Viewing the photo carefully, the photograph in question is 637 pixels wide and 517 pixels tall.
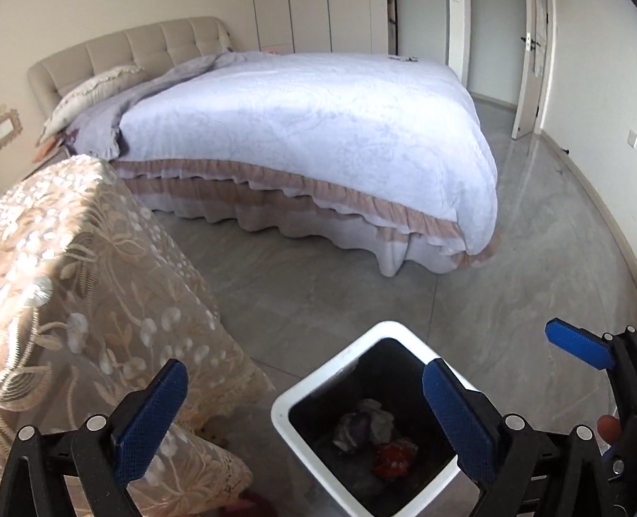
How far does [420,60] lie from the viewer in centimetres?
139.8

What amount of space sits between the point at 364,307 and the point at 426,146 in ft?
1.388

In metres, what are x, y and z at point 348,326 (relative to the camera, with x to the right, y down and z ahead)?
(0.075, 0.165, 0.698)

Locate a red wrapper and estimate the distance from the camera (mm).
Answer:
(396, 455), 419 mm

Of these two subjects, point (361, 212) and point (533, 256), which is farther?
point (533, 256)

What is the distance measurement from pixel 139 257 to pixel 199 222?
36.02 inches

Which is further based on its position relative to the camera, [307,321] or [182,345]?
[307,321]

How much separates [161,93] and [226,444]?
128.1 cm

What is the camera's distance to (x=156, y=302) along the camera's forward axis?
0.724ft

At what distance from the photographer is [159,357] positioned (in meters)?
0.222

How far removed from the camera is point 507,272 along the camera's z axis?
80.3cm

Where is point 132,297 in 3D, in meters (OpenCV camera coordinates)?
(-0.143, 0.027, 0.189)

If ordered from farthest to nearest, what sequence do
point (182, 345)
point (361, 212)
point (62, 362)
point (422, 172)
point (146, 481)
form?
point (361, 212)
point (422, 172)
point (182, 345)
point (146, 481)
point (62, 362)

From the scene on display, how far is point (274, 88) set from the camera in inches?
25.72

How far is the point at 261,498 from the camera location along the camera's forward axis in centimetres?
39.7

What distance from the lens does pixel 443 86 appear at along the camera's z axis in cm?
69.0

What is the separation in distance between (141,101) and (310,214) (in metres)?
0.894

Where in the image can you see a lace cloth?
[67, 299]

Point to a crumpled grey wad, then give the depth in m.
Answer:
(362, 425), 0.450 m

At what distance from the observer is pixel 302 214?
0.825 metres

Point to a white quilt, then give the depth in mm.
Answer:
[326,135], 614 mm
